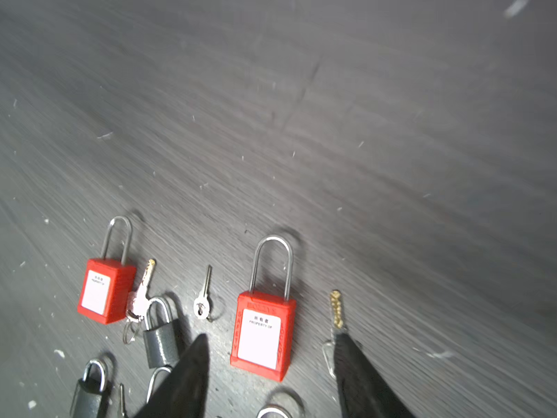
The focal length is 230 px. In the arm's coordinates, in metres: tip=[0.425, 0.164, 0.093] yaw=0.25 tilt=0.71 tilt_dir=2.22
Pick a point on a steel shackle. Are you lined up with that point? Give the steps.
Steel shackle: at (271, 237)
Spot straight below the gripper: (307, 304)
Gap right in the picture ≈ -0.023 m
Gap up in the picture ≈ 0.045 m
Picture right, in the arm's axes = (cos(yaw), sin(yaw)) = (cos(0.25), sin(0.25)) = (0.969, 0.247)
Picture up, in the arm's axes = (-sin(yaw), cos(yaw)) = (-0.247, 0.969)
Move = gap right × picture right + gap up × picture up = -0.023 × (0.969, 0.247) + 0.045 × (-0.247, 0.969) = (-0.033, 0.038) m
Target = tip + move = (0.425, 0.164) + (-0.033, 0.038) = (0.392, 0.202) m
Distance to move = √((-0.033)² + 0.038²) = 0.050 m
Lined up (within 0.02 m)? 0.050 ≥ 0.02, so no
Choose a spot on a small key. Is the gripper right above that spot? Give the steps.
Small key: at (202, 305)
Spot straight below the gripper: (307, 304)
Gap right in the picture ≈ -0.088 m
Gap up in the picture ≈ -0.004 m
Picture right, in the arm's axes = (cos(yaw), sin(yaw)) = (cos(0.25), sin(0.25)) = (0.969, 0.247)
Picture up, in the arm's axes = (-sin(yaw), cos(yaw)) = (-0.247, 0.969)
Move = gap right × picture right + gap up × picture up = -0.088 × (0.969, 0.247) + (-0.004) × (-0.247, 0.969) = (-0.084, -0.026) m
Target = tip + move = (0.425, 0.164) + (-0.084, -0.026) = (0.341, 0.138) m
Distance to move = √((-0.084)² + (-0.026)²) = 0.088 m
Lined up (within 0.02 m)? 0.088 ≥ 0.02, so no
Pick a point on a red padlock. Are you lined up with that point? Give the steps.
Red padlock: at (266, 312)
Spot straight below the gripper: (307, 304)
Gap right in the picture ≈ -0.024 m
Gap up in the picture ≈ -0.002 m
Picture right, in the arm's axes = (cos(yaw), sin(yaw)) = (cos(0.25), sin(0.25)) = (0.969, 0.247)
Picture up, in the arm's axes = (-sin(yaw), cos(yaw)) = (-0.247, 0.969)
Move = gap right × picture right + gap up × picture up = -0.024 × (0.969, 0.247) + (-0.002) × (-0.247, 0.969) = (-0.023, -0.008) m
Target = tip + move = (0.425, 0.164) + (-0.023, -0.008) = (0.402, 0.156) m
Distance to move = √((-0.023)² + (-0.008)²) = 0.024 m
Lined up (within 0.02 m)? 0.024 ≥ 0.02, so no
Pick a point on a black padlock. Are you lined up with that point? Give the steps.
Black padlock: at (160, 337)
Spot straight below the gripper: (307, 304)
Gap right in the picture ≈ -0.118 m
Gap up in the picture ≈ -0.027 m
Picture right, in the arm's axes = (cos(yaw), sin(yaw)) = (cos(0.25), sin(0.25)) = (0.969, 0.247)
Picture up, in the arm's axes = (-sin(yaw), cos(yaw)) = (-0.247, 0.969)
Move = gap right × picture right + gap up × picture up = -0.118 × (0.969, 0.247) + (-0.027) × (-0.247, 0.969) = (-0.108, -0.055) m
Target = tip + move = (0.425, 0.164) + (-0.108, -0.055) = (0.317, 0.109) m
Distance to move = √((-0.108)² + (-0.055)²) = 0.121 m
Lined up (within 0.02 m)? 0.121 ≥ 0.02, so no
